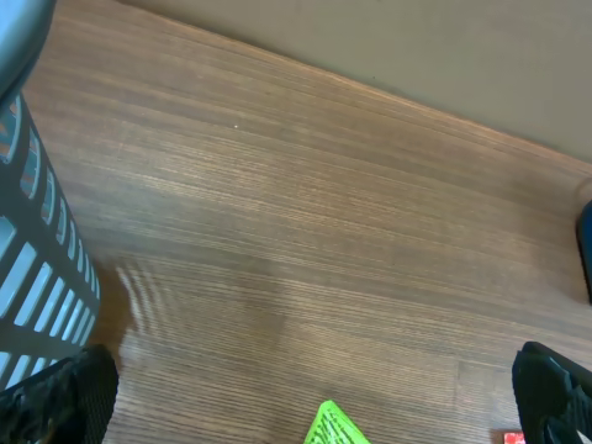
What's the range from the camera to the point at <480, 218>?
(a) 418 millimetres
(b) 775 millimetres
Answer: a
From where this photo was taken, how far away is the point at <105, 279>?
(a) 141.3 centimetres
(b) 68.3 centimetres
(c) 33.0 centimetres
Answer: c
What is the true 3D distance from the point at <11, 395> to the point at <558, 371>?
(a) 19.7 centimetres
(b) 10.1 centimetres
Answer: b
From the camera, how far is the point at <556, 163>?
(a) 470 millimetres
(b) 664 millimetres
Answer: a
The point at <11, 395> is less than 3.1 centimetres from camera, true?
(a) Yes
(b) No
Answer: b
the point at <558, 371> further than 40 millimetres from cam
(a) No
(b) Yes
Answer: b
